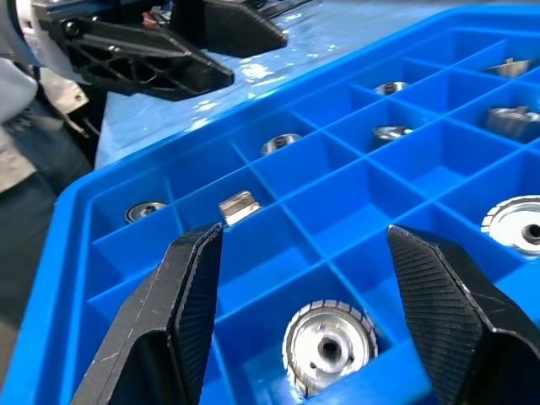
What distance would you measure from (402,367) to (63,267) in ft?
0.545

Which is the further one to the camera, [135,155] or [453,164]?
[135,155]

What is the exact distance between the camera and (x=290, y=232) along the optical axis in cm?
18.9

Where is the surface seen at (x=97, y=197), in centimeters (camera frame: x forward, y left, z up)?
(23.9, 12.0, 0.5)

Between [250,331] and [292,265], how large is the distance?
0.051 metres

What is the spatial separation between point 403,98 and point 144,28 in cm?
18.5

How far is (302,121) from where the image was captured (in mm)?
251

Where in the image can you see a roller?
(328, 345)

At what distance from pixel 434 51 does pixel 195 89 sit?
0.808 ft

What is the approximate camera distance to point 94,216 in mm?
231

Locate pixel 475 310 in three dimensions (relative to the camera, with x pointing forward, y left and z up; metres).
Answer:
(0.063, -0.040, -0.020)

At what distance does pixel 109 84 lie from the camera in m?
0.146

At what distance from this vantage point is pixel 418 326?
0.083 metres

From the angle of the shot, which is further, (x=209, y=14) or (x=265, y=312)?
(x=209, y=14)

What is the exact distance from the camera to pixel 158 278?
0.234ft

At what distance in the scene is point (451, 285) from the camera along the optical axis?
0.069 metres

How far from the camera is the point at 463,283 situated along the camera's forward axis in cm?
6.8

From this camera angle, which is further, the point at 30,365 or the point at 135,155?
the point at 135,155
